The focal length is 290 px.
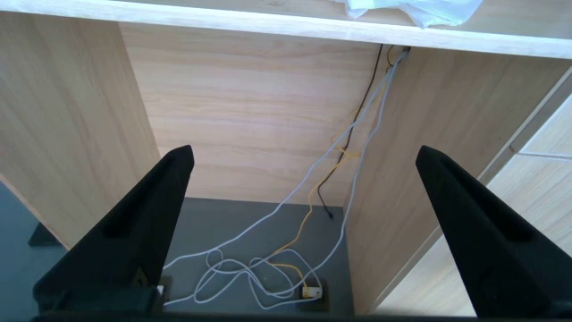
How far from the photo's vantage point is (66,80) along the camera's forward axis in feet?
1.993

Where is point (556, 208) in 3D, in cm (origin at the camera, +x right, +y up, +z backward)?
(48.9, -7.2, -52.1)

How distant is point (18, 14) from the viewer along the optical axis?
492 mm

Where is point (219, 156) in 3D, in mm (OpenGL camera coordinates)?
(-249, 43, -1110)

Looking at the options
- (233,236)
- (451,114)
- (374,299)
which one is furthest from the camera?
(233,236)

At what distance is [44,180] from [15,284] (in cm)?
67.1

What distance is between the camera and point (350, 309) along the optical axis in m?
1.038

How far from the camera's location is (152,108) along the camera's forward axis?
957 mm

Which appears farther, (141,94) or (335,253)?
(335,253)

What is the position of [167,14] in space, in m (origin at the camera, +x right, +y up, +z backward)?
(-0.116, 0.152, -0.286)

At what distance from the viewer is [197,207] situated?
1.236m

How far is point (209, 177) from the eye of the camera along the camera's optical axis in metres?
1.192

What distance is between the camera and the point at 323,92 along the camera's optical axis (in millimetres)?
893

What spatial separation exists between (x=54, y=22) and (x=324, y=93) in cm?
66.4

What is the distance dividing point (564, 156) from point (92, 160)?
37.94 inches

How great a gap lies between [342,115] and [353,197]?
0.337 meters

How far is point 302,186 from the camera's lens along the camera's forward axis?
47.28 inches

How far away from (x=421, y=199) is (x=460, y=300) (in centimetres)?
34.8

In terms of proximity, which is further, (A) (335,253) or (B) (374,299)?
(A) (335,253)

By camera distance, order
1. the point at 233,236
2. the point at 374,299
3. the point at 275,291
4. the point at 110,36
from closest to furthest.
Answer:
the point at 110,36, the point at 374,299, the point at 275,291, the point at 233,236

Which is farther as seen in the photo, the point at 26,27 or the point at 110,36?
the point at 110,36

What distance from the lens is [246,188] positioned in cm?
123.3

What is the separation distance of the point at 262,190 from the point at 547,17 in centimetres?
104.4
